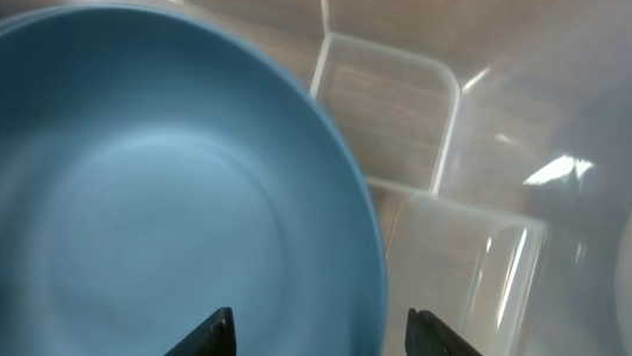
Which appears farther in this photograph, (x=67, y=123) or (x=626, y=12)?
(x=626, y=12)

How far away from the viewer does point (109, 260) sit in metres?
0.185

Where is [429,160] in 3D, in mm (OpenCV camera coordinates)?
(60, -9, 199)

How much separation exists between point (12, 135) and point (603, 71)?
0.289 meters

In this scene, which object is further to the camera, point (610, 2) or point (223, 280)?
point (610, 2)

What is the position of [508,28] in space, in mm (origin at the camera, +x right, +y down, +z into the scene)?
(105, -81, 204)

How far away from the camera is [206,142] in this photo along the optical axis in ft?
0.594

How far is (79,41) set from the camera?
0.468ft

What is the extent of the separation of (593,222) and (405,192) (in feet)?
0.341

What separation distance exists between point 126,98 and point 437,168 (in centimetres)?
15.2

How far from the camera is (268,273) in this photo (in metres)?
0.181

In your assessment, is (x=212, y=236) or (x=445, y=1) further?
(x=445, y=1)

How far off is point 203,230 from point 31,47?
9.7 centimetres

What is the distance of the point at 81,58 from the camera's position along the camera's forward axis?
14.8 cm

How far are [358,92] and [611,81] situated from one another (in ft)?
0.458

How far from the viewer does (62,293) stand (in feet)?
0.600

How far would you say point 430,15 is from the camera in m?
0.204

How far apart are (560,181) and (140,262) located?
22.0 centimetres

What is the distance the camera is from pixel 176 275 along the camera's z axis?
18.5 centimetres

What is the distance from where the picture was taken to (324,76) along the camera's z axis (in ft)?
0.663

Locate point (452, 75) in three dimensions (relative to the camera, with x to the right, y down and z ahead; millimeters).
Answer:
(74, -55, 202)
